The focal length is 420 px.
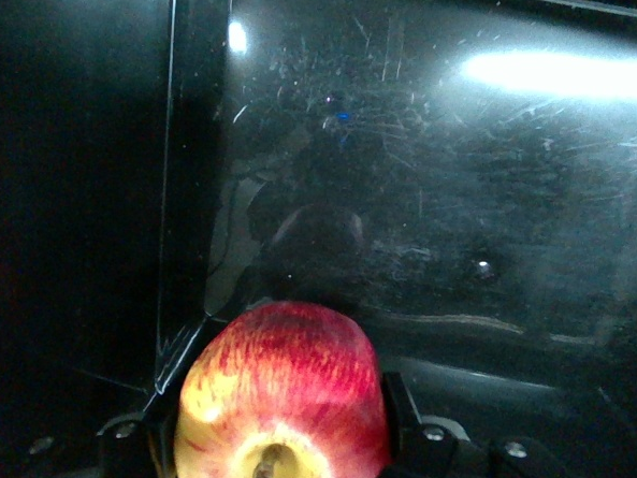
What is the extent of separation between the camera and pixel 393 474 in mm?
88

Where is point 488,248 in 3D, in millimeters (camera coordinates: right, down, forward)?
(76, 4, 185)

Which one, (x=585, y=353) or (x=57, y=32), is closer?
(x=57, y=32)

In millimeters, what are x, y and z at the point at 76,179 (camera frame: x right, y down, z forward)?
(-76, -19, 130)

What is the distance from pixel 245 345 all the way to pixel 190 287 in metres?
0.092

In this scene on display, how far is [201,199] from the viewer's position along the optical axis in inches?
7.46

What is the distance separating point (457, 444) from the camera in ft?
0.357

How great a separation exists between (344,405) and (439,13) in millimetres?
143

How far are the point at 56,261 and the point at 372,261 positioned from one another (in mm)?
124

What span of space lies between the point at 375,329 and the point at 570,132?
12.0 cm

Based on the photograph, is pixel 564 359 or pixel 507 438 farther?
pixel 564 359

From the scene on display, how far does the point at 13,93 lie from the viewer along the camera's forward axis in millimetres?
101

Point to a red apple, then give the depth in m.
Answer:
[280, 396], 0.111 m

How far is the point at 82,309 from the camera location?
0.147 metres

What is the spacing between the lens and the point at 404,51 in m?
0.163

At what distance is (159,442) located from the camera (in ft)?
0.379

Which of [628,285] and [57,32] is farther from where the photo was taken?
[628,285]

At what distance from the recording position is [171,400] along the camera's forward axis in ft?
0.429
